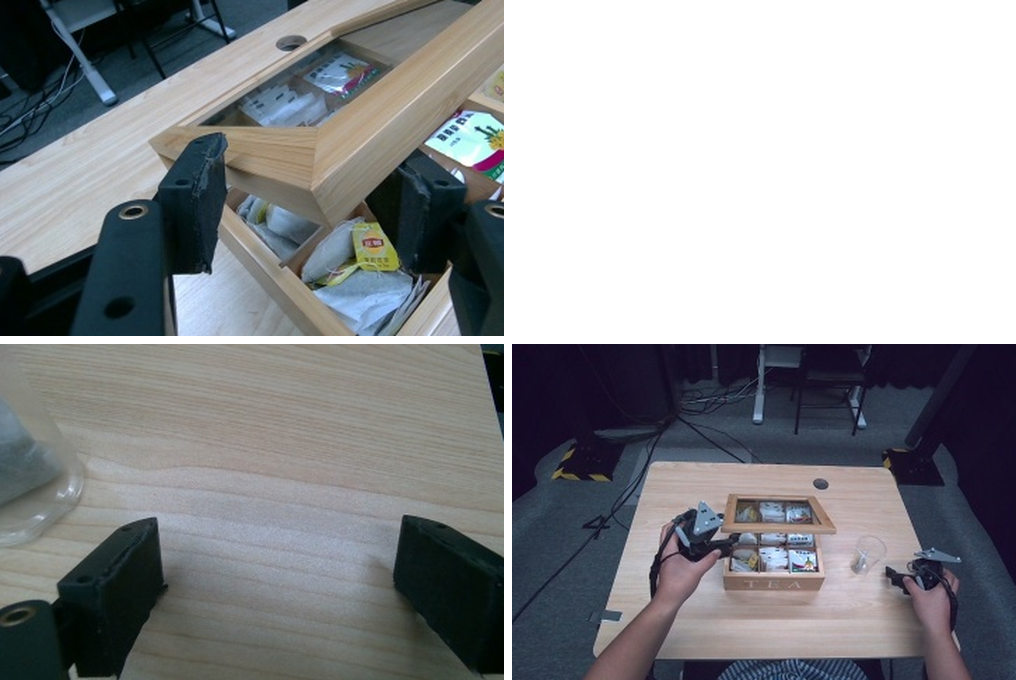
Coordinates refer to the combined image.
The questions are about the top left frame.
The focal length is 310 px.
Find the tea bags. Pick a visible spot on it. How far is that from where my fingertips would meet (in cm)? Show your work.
Where the fingertips would meet: at (303, 170), depth ≈ 11.2 cm
Tea bags: at (362, 247), depth ≈ 20.8 cm
Ahead = object depth − fingertip depth = 20.8 − 11.2 = 9.6 cm
Right of the fingertips ≈ 4.8 cm
Down from the fingertips ≈ 5.3 cm
Distance = √(ahead² + right² + down²) = √(9.6² + 4.8² + 5.3²) = 12.0 cm
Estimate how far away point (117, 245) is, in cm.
6.3
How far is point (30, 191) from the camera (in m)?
0.356
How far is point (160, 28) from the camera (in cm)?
211.4
